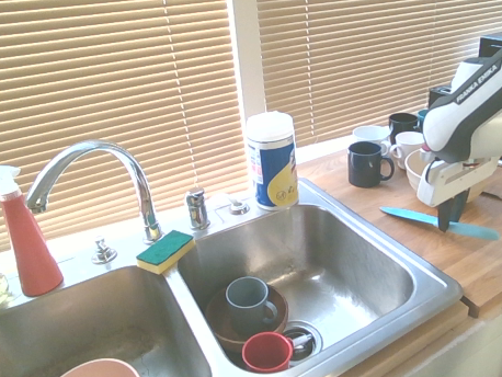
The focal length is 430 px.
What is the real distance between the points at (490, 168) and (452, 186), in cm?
11.8
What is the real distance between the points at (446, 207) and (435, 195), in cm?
8.8
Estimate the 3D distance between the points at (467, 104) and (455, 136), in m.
0.050
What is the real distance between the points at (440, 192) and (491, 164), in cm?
15.3
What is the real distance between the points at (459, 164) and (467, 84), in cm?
23.3
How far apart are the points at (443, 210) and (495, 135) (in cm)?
26.5
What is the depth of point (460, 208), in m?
0.853
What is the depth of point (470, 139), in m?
0.607
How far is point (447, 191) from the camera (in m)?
0.780
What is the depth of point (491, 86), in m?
0.538
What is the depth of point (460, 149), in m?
0.614
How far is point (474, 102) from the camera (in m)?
0.567
